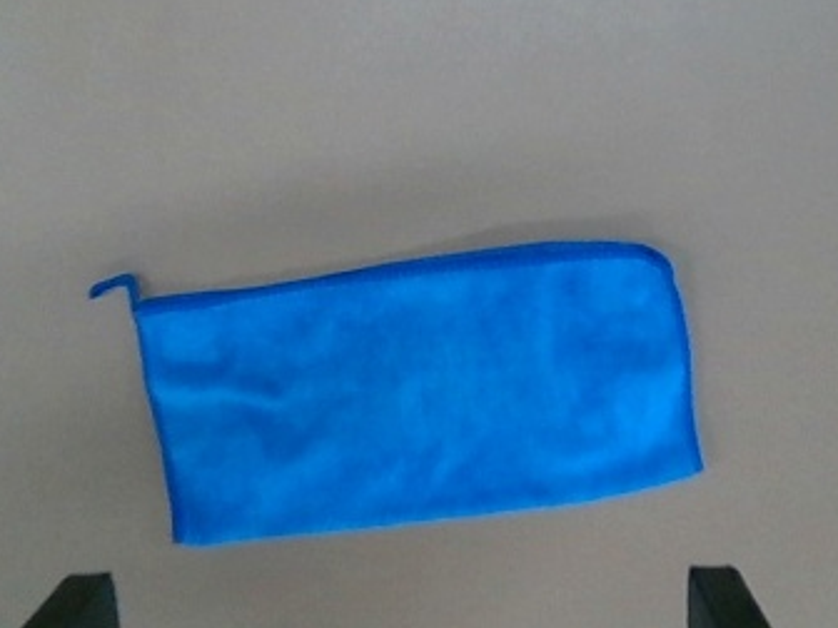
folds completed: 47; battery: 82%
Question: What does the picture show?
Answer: A blue cloth lying on a grey surface, with dark gripper tips at the bottom edge.

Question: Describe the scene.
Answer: A blue cloth with a small loop at its upper left corner lies on a plain grey surface. Two dark gripper tips are visible at the bottom left and bottom right edges. Nothing else is on the surface.

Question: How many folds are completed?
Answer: 47 folds

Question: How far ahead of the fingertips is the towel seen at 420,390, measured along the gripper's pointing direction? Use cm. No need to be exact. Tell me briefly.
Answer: Estimated 36 cm.

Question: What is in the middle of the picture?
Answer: A blue cloth

